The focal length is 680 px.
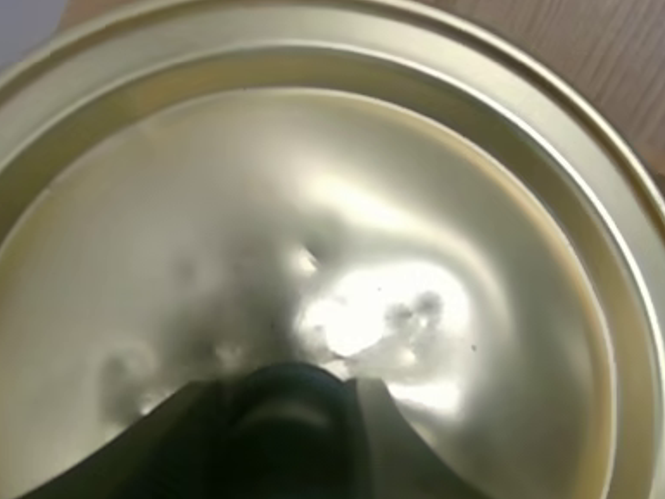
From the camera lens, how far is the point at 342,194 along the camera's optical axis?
5.47 inches

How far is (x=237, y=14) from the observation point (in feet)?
0.422

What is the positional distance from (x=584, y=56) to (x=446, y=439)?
0.187 metres

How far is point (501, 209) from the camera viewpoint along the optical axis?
138 mm

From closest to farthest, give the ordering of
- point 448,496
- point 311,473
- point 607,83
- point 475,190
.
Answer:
point 448,496
point 311,473
point 475,190
point 607,83

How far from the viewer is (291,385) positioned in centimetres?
12.5

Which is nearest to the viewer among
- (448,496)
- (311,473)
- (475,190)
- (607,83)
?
(448,496)

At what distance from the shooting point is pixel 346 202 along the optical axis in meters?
0.139

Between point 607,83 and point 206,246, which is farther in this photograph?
point 607,83

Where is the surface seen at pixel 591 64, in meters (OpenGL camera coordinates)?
(0.103, 0.074, -0.263)

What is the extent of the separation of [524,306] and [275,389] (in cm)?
5.4

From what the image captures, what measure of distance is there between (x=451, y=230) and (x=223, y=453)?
0.063 meters

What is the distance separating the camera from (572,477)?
139 millimetres

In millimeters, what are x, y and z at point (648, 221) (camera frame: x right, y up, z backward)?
(61, 5, -127)

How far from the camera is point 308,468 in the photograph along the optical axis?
0.116 m

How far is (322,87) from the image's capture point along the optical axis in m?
0.137

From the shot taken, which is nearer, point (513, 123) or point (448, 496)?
point (448, 496)

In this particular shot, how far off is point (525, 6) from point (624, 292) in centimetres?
17.5

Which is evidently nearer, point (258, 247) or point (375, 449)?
point (375, 449)

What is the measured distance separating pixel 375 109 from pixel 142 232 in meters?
0.054

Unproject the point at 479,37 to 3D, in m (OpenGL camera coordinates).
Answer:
(0.028, 0.041, -0.127)

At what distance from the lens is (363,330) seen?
0.141m

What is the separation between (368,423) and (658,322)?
0.211ft
